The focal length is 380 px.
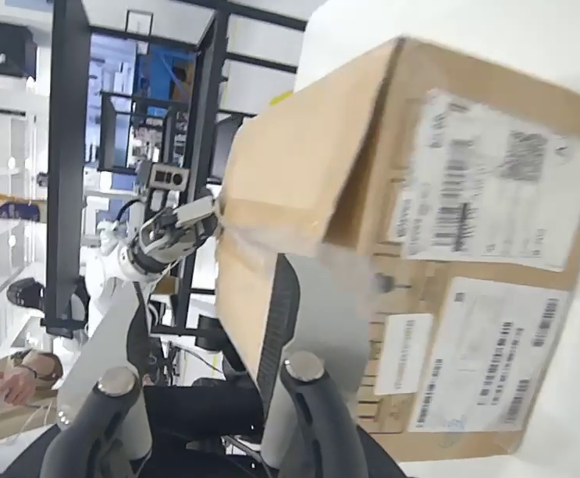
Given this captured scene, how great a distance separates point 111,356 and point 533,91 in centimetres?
24.7

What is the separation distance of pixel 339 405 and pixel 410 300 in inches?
6.22

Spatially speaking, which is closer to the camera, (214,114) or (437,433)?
(437,433)

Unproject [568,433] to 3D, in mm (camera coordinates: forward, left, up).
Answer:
(250, -175, -123)

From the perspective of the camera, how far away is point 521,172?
0.763ft

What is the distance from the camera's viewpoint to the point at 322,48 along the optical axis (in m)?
0.684

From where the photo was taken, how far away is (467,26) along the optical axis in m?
0.376

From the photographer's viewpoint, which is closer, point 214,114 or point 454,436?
point 454,436

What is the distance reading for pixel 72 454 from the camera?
0.201 ft

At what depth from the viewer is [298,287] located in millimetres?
99

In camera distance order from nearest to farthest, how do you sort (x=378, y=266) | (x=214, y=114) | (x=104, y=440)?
(x=104, y=440) < (x=378, y=266) < (x=214, y=114)

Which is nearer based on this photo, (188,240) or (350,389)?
(350,389)

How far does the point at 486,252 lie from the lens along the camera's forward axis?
0.771 ft

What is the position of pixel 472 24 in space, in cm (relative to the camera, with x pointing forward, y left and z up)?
(37.1, -16.3, 19.1)

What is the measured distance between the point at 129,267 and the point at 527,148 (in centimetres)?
46.9

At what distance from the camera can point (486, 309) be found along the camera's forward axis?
0.797 feet

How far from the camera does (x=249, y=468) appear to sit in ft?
2.823

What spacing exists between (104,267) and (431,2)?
52.3 centimetres

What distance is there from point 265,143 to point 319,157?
119 mm

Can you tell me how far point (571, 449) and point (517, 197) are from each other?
161 mm

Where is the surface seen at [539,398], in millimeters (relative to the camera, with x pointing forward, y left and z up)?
(273, -169, -109)

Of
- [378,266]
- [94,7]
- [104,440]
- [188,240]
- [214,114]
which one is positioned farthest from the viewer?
[94,7]

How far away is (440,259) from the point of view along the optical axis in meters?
0.225
